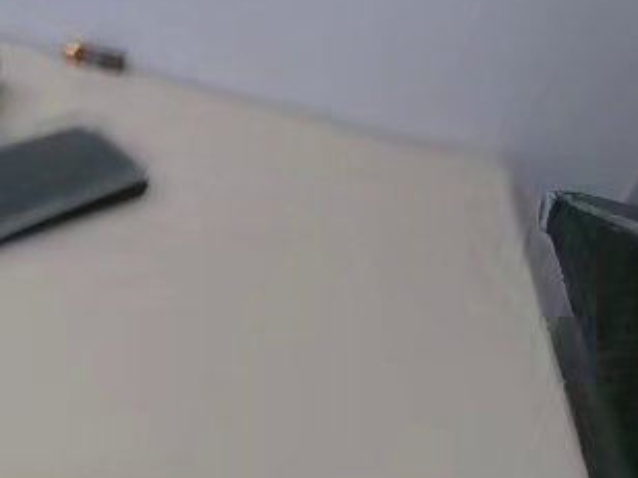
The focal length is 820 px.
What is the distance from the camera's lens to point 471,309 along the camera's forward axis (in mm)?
515

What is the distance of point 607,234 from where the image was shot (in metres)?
0.097

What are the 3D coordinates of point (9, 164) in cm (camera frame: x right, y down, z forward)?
(-18.7, -4.4, 47.3)

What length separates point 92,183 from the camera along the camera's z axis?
48.3 cm

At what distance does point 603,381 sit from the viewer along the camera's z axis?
3.85 inches

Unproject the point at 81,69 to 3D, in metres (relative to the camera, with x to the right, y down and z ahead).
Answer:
(-0.186, -0.133, 0.618)

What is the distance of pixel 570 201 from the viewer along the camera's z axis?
10.7cm

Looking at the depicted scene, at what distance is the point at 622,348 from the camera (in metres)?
0.094

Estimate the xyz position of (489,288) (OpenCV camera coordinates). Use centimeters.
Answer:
(10.4, 3.0, 53.9)

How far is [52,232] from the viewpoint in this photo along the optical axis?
453 mm

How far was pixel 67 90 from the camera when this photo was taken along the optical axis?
58.4 cm

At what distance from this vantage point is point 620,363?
9.4 cm
